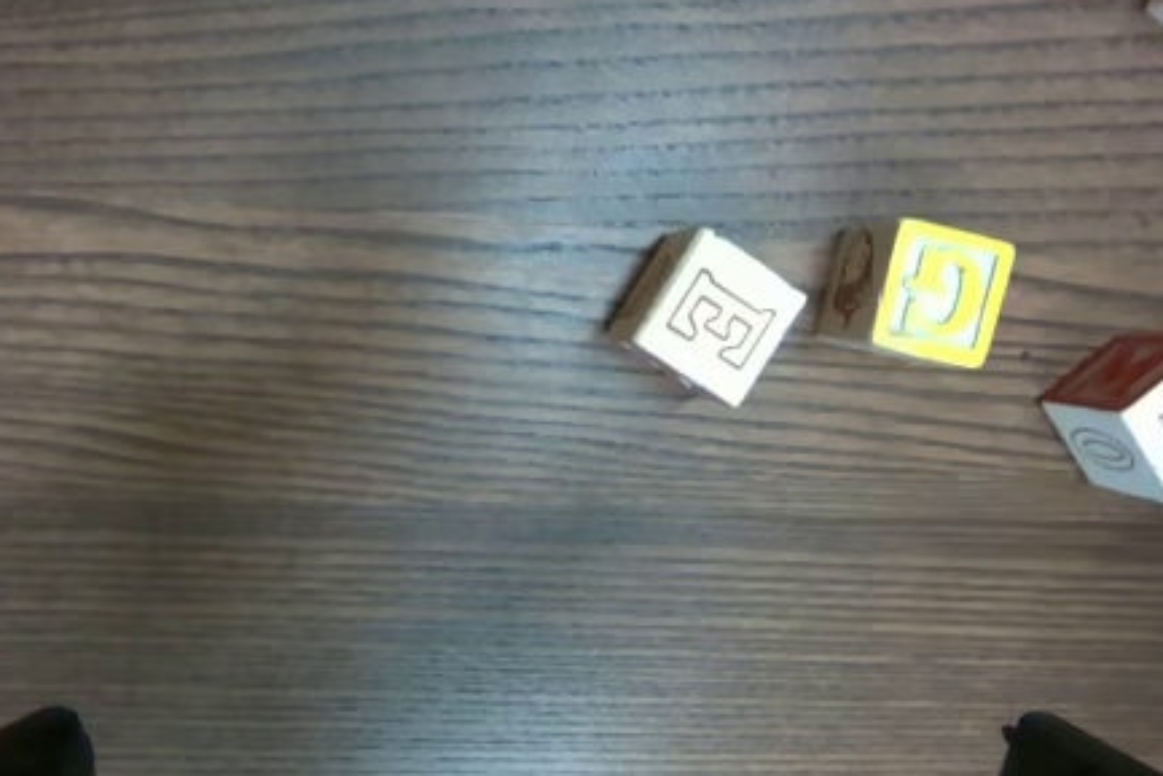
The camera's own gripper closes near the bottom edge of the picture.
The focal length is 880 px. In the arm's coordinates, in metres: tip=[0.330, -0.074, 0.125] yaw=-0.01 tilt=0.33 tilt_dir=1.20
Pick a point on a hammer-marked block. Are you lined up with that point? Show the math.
Hammer-marked block: at (710, 310)
Where the gripper would land: (466, 503)
Error right in the image ≈ 0.053 m
Error up in the image ≈ 0.050 m
Image right, in the arm's axes = (cos(yaw), sin(yaw)) = (cos(-0.01), sin(-0.01)) = (1.000, -0.010)
Image up, in the arm's axes = (-sin(yaw), cos(yaw)) = (0.010, 1.000)
Move = error right · image right + error up · image up = 0.053 · (1.000, -0.010) + 0.050 · (0.010, 1.000) = (0.053, 0.049) m
Target = tip + move = (0.330, -0.074) + (0.053, 0.049) = (0.383, -0.025) m
Length of the move = √(0.053² + 0.049²) = 0.072 m
Lined up (within 0.02 m)? 0.072 ≥ 0.02, so no
